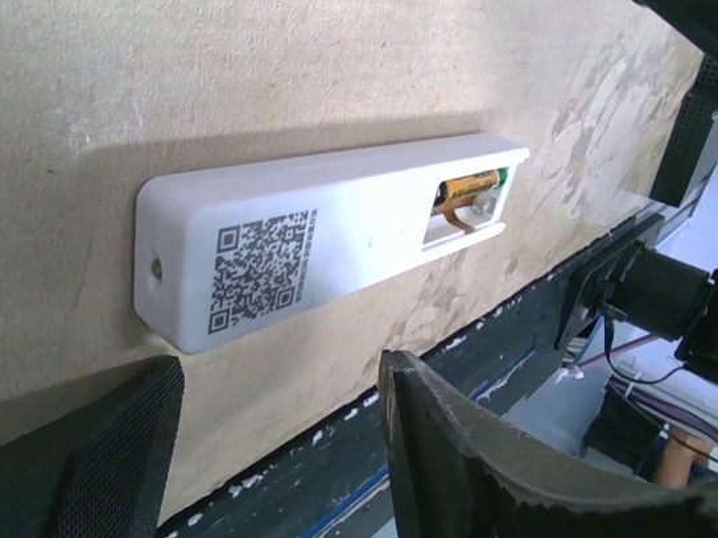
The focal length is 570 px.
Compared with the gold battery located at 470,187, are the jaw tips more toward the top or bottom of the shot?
Bottom
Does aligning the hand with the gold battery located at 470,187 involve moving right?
Yes
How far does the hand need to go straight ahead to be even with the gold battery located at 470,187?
About 2.5 inches
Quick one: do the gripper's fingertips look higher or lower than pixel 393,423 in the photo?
Higher
